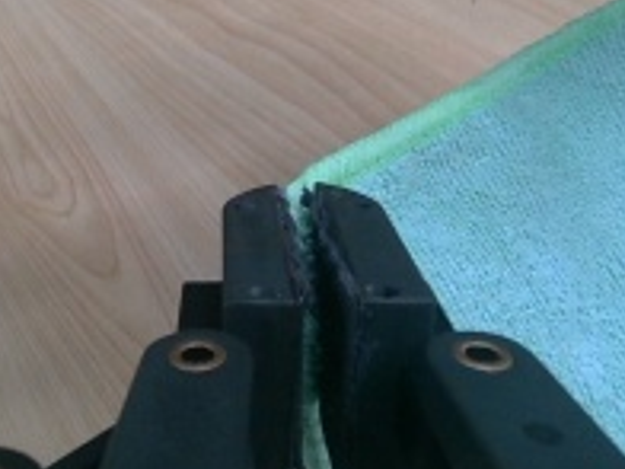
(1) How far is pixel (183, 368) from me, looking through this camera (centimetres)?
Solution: The camera is 6.7 cm from pixel (183, 368).
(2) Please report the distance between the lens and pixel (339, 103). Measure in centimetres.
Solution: It's 27.9 cm away.
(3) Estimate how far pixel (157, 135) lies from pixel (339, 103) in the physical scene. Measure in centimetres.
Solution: I'd say 7.4 cm.
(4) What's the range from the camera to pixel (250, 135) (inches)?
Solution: Somewhere near 10.6 in.
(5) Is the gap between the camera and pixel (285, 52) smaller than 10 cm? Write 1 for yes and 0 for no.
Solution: 0
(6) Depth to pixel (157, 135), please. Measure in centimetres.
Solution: The camera is 27.1 cm from pixel (157, 135).
